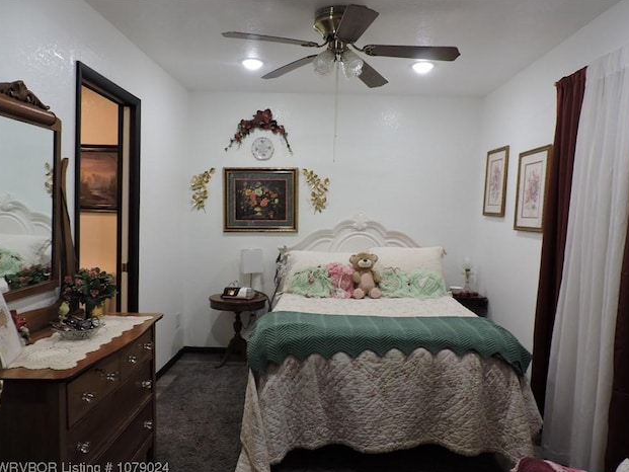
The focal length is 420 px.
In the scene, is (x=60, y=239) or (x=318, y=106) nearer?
(x=60, y=239)

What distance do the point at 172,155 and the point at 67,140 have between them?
1561 millimetres

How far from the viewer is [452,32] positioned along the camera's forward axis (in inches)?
101

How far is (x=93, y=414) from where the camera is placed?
1678 mm

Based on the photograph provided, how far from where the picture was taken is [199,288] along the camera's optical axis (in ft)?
13.7

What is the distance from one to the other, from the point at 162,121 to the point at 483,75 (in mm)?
2633

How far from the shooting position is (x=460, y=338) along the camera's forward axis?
7.62 ft

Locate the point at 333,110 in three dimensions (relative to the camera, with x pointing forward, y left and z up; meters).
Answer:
(4.12, -0.19, 1.21)

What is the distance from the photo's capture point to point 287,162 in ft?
13.5

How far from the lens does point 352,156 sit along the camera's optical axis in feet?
13.6

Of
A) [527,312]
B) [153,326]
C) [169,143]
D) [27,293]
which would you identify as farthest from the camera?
[169,143]

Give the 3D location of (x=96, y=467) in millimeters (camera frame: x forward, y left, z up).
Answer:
(1687, 865, -920)

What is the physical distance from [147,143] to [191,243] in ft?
4.01

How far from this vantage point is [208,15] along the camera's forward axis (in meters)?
2.40

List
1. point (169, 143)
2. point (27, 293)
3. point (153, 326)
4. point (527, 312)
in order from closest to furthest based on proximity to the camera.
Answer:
point (27, 293) → point (153, 326) → point (527, 312) → point (169, 143)

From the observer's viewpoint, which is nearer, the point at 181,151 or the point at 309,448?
the point at 309,448

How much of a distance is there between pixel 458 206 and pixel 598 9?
2.15 metres

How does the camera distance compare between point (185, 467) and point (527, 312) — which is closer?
point (185, 467)

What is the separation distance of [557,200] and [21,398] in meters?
2.85

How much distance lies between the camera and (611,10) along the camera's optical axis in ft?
7.35

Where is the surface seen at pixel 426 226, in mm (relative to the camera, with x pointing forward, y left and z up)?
(4201, -1114, 95)

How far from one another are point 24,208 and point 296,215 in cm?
253

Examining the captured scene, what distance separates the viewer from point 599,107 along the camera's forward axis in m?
2.21
